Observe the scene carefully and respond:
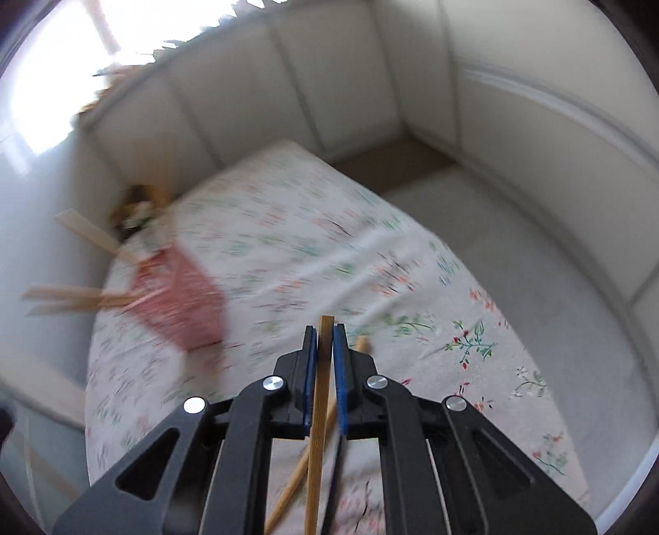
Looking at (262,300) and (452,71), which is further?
(452,71)

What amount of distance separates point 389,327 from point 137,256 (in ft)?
1.788

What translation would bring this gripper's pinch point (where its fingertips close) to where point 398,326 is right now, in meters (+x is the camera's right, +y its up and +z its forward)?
(0.061, -0.009, 0.075)

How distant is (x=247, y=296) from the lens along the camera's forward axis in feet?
0.942

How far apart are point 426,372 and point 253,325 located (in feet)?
0.575

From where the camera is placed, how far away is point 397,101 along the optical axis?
89.8 cm

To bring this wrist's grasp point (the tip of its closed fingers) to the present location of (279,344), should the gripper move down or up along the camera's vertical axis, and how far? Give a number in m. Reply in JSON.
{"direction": "down", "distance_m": 0.032}

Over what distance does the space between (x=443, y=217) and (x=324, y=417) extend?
697 mm

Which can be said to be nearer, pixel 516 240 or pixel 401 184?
pixel 516 240

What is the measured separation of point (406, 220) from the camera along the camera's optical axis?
0.936 feet

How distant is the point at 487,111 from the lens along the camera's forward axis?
0.491m

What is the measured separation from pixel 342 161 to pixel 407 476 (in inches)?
44.41

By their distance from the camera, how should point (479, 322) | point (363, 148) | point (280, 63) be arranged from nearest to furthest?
point (479, 322) < point (280, 63) < point (363, 148)

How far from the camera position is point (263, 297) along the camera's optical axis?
277 millimetres

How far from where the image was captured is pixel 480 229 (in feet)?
1.974

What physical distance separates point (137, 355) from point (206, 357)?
151 mm

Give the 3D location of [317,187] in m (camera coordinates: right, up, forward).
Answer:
(-0.011, 0.131, 0.375)

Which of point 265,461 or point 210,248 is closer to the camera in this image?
point 265,461

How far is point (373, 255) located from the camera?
10.26 inches

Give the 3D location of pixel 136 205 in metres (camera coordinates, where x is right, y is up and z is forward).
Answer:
(-0.683, 0.243, 0.714)

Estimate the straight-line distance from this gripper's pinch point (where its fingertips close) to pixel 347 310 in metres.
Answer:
0.103

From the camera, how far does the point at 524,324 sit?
0.417 m

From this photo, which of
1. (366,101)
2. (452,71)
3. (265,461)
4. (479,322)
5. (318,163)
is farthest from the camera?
(366,101)

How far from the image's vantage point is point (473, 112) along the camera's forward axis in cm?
54.7

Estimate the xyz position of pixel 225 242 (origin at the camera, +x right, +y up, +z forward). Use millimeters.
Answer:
(-153, 46, 368)

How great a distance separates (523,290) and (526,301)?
31mm

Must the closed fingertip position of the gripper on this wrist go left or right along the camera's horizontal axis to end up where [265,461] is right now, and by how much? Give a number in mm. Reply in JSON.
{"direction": "left", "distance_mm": 16}
